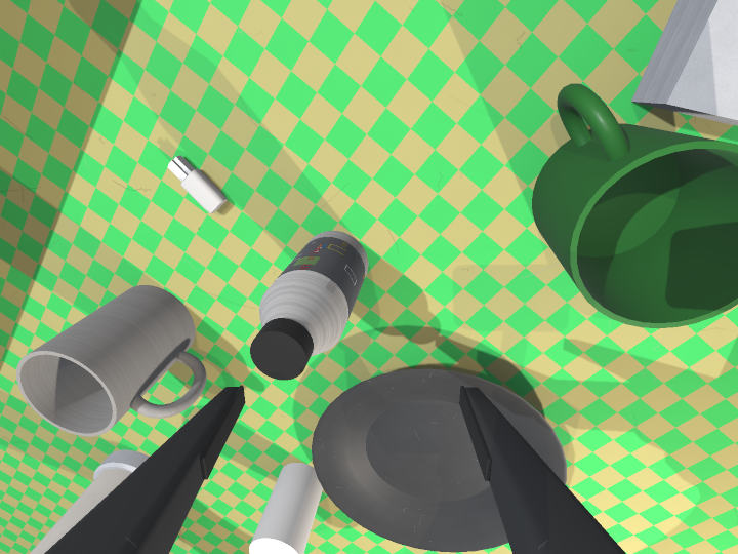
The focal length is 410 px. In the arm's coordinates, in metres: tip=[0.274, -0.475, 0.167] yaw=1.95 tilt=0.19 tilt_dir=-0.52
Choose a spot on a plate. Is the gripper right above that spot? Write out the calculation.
Plate: pixel (420, 459)
Spot straight below the gripper: (391, 260)
Gap right in the picture: about 0.033 m
Gap up in the picture: about -0.201 m
Picture right, in the arm's axes = (cos(yaw), sin(yaw)) = (cos(1.95), sin(1.95)) = (-0.370, 0.929)
Picture up, in the arm's axes = (-sin(yaw), cos(yaw)) = (-0.929, -0.370)
Move = gap right * picture right + gap up * picture up = 0.033 * (-0.370, 0.929) + (-0.201) * (-0.929, -0.370) = (0.175, 0.105) m
New position = tip + move = (0.274, -0.475) + (0.175, 0.105) = (0.449, -0.370) m
Distance to move = sqrt(0.175^2 + 0.105^2) = 0.204 m
Lined up (within 0.02 m)? 0.204 >= 0.02, so no
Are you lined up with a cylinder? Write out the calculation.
Cylinder: pixel (288, 512)
Spot straight below the gripper: (391, 260)
Gap right in the picture: about -0.083 m
Gap up in the picture: about -0.233 m
Picture right, in the arm's axes = (cos(yaw), sin(yaw)) = (cos(1.95), sin(1.95)) = (-0.370, 0.929)
Picture up, in the arm's axes = (-sin(yaw), cos(yaw)) = (-0.929, -0.370)
Move = gap right * picture right + gap up * picture up = -0.083 * (-0.370, 0.929) + (-0.233) * (-0.929, -0.370) = (0.247, 0.009) m
New position = tip + move = (0.274, -0.475) + (0.247, 0.009) = (0.521, -0.466) m
Distance to move = sqrt(0.247^2 + 0.009^2) = 0.247 m
Lined up (within 0.02 m)? 0.247 >= 0.02, so no
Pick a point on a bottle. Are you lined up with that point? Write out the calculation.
Bottle: pixel (309, 305)
Spot straight below the gripper: (391, 260)
Gap right in the picture: about -0.034 m
Gap up in the picture: about 0.011 m, ignoring height (the point only appears below the landing spot because of the viewpoint)
Picture right, in the arm's axes = (cos(yaw), sin(yaw)) = (cos(1.95), sin(1.95)) = (-0.370, 0.929)
Picture up, in the arm's axes = (-sin(yaw), cos(yaw)) = (-0.929, -0.370)
Move = gap right * picture right + gap up * picture up = -0.034 * (-0.370, 0.929) + 0.011 * (-0.929, -0.370) = (0.002, -0.036) m
New position = tip + move = (0.274, -0.475) + (0.002, -0.036) = (0.276, -0.511) m
Distance to move = sqrt(0.002^2 + (-0.036)^2) = 0.036 m
Lined up (within 0.02 m)? 0.036 >= 0.02, so no
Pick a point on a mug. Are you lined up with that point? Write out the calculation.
Mug: pixel (645, 220)
Spot straight below the gripper: (391, 260)
Gap right in the picture: about 0.167 m
Gap up in the picture: about 0.041 m
Picture right, in the arm's axes = (cos(yaw), sin(yaw)) = (cos(1.95), sin(1.95)) = (-0.370, 0.929)
Picture up, in the arm's axes = (-sin(yaw), cos(yaw)) = (-0.929, -0.370)
Move = gap right * picture right + gap up * picture up = 0.167 * (-0.370, 0.929) + 0.041 * (-0.929, -0.370) = (-0.100, 0.140) m
New position = tip + move = (0.274, -0.475) + (-0.100, 0.140) = (0.174, -0.335) m
Distance to move = sqrt((-0.100)^2 + 0.140^2) = 0.172 m
Lined up (within 0.02 m)? 0.172 >= 0.02, so no
